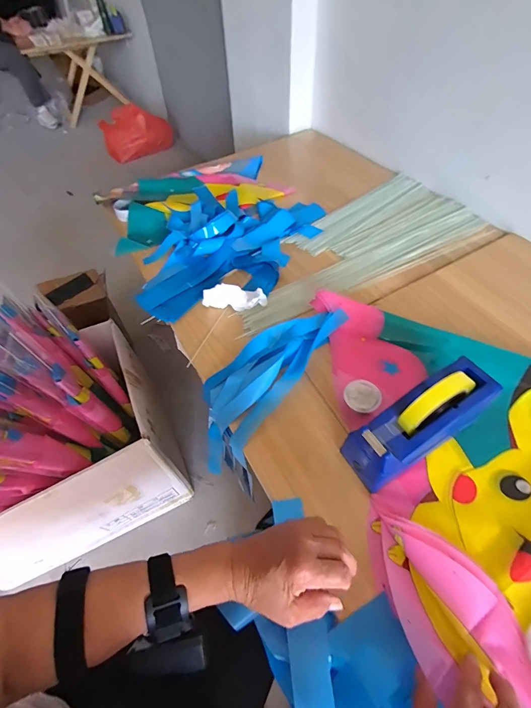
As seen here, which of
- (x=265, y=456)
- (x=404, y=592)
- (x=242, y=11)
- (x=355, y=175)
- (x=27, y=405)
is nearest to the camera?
(x=404, y=592)

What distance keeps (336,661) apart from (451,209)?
0.930 meters

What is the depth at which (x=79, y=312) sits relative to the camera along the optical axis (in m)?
1.157

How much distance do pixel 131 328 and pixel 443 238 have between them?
1059mm

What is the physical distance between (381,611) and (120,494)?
21.78 inches

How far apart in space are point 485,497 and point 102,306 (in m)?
1.177

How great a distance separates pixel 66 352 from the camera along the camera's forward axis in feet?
2.294

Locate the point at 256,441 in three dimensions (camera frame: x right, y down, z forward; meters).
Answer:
(-0.014, 0.127, 0.482)

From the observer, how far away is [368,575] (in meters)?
0.383

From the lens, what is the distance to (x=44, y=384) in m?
0.564

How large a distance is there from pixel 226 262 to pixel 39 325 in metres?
0.411

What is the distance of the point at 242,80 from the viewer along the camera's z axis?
1502 mm

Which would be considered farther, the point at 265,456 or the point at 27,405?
the point at 27,405

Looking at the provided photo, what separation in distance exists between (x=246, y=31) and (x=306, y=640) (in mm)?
1942

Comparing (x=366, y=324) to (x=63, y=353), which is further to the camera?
(x=63, y=353)

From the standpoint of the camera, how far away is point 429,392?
39.0cm

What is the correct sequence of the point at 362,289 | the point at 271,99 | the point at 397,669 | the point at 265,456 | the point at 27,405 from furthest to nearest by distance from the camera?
the point at 271,99 → the point at 362,289 → the point at 27,405 → the point at 265,456 → the point at 397,669

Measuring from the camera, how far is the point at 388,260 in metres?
0.742

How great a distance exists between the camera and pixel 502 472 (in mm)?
452

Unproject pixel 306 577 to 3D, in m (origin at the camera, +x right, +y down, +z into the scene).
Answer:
(0.036, 0.196, 0.290)

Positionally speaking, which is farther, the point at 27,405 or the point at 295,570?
the point at 27,405

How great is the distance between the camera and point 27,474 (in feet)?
1.771

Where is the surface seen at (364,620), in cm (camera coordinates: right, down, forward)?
(11.0, 29.6, 36.7)
